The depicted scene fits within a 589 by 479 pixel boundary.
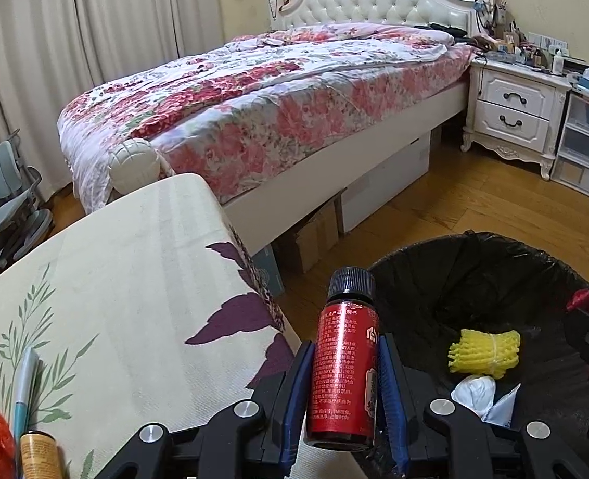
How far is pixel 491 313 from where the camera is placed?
28.9 cm

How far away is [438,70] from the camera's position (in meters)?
1.09

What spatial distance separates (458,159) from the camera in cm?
151.0

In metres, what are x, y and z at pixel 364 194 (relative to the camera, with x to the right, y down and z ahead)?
(0.252, -0.166, 1.140)

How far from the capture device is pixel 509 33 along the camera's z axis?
1.23m

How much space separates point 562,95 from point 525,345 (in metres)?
1.49

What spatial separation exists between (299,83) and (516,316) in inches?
26.72

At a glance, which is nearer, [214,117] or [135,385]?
[135,385]

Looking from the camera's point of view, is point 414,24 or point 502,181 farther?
point 414,24

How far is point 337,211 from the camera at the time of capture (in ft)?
3.52

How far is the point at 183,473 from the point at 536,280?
12.69 inches

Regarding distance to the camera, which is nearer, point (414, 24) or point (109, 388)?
point (109, 388)

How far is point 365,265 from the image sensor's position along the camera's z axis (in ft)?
3.42

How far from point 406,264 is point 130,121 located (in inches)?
23.65

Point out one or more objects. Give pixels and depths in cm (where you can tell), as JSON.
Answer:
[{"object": "red bottle", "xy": [342, 377], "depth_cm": 9.3}, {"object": "worktop", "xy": [107, 284], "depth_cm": 20.7}, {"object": "yellow foam net", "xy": [485, 352]}]

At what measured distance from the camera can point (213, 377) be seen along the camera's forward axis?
141 mm

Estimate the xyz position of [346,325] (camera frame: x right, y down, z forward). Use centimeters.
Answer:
(1.8, 2.9, 10.5)

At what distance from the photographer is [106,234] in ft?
0.86
